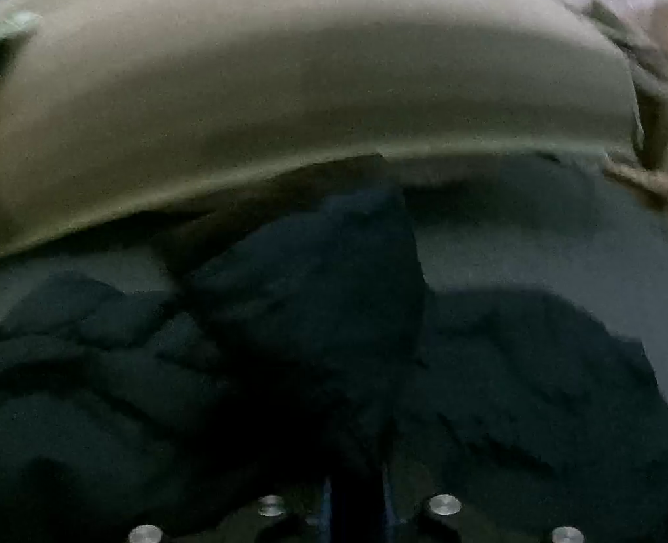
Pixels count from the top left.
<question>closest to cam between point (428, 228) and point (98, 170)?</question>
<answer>point (98, 170)</answer>
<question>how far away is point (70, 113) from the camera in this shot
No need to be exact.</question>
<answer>around 37 cm</answer>
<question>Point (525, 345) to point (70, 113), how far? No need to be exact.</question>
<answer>around 52 cm</answer>
